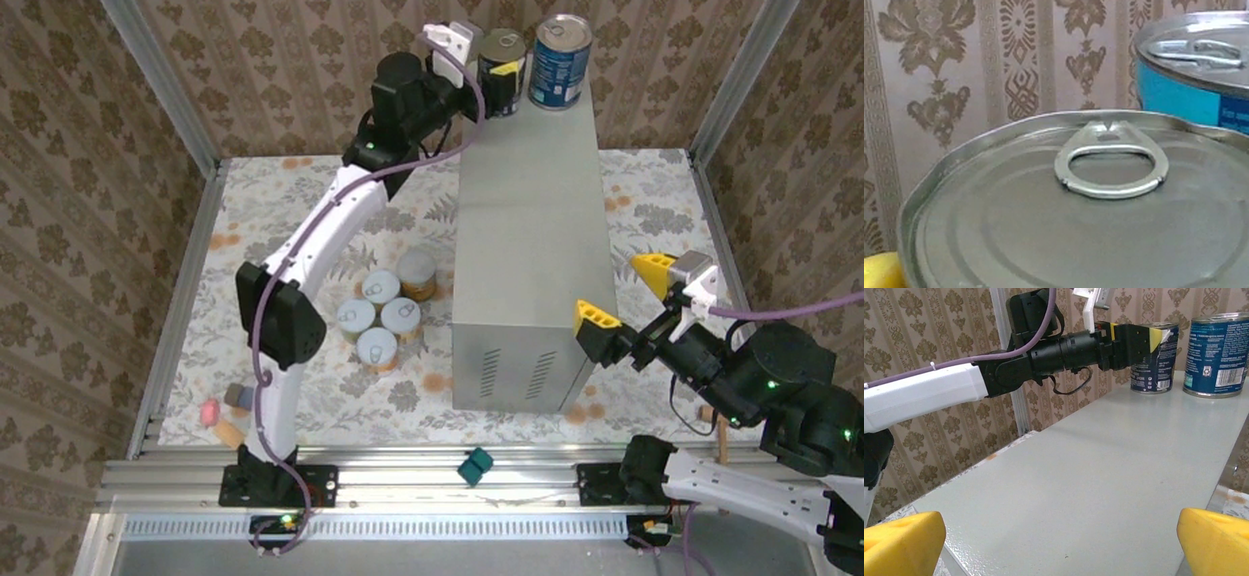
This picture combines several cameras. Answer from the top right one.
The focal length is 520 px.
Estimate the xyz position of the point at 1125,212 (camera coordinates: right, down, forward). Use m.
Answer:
(0.012, 0.011, 0.090)

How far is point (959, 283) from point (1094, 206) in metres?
0.026

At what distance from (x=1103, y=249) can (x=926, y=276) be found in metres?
0.026

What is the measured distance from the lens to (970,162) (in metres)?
0.106

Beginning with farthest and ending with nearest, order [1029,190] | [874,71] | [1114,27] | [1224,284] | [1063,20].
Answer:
[1114,27] → [1063,20] → [874,71] → [1029,190] → [1224,284]

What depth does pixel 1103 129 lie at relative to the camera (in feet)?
0.378

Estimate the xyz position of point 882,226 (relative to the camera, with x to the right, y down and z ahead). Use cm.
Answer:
(-11.8, 5.6, 37.7)

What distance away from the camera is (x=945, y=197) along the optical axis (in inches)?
3.76

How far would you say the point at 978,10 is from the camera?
1.205ft

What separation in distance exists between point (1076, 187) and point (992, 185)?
0.016 meters

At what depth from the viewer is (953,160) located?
4.16 inches

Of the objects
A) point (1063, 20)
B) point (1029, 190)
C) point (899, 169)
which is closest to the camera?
point (1029, 190)

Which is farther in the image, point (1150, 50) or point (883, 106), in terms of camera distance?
point (883, 106)

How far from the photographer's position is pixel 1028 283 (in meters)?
0.077

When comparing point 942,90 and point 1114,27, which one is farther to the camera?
point 1114,27

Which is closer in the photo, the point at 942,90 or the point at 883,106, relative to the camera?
the point at 883,106

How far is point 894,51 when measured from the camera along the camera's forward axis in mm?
339

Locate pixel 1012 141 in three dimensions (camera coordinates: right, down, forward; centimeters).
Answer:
(-0.9, -0.1, 11.4)

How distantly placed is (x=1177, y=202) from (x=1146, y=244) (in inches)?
0.50

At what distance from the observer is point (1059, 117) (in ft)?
0.392

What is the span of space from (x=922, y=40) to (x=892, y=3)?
0.032m

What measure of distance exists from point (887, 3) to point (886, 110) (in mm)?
69

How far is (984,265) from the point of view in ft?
0.263
